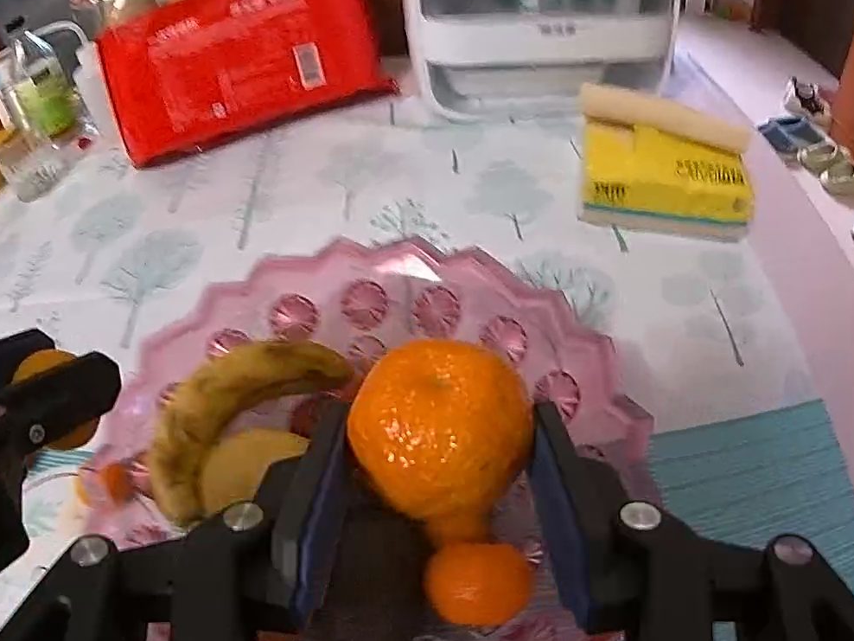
(1) Not the length, the width: how wide is the dimpled orange mandarin near (439,429)? Answer in centimeters. Round it. Digits only.
Solution: 4
(2) What depth would a depth sensor at the camera report for the dimpled orange mandarin near (439,429)? Answer in centimeters. Round it. Digits only.
Solution: 10
